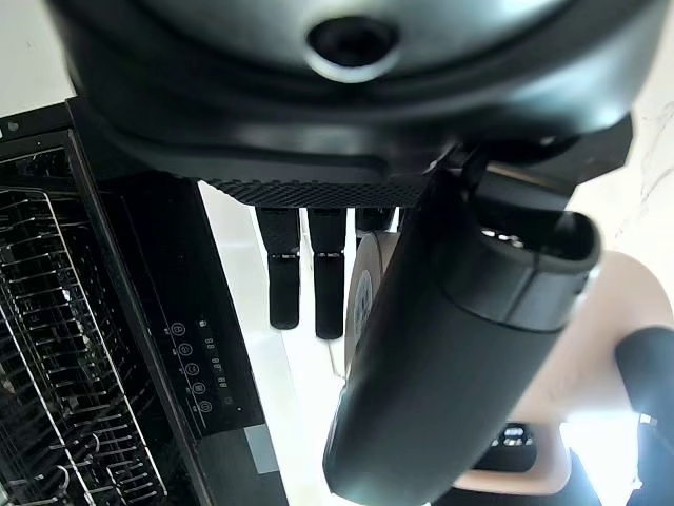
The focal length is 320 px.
Could you tell me how far apart the spot at pixel 516,347 and the spot at pixel 367,357 really are? 3.4 cm
Could you tell me how far apart the spot at pixel 340,436 and the spot at pixel 81,381 really are? 44.5 cm
Could you tell me how far apart the spot at pixel 52,355 and the spot at pixel 563,368 really are? 50.9 cm
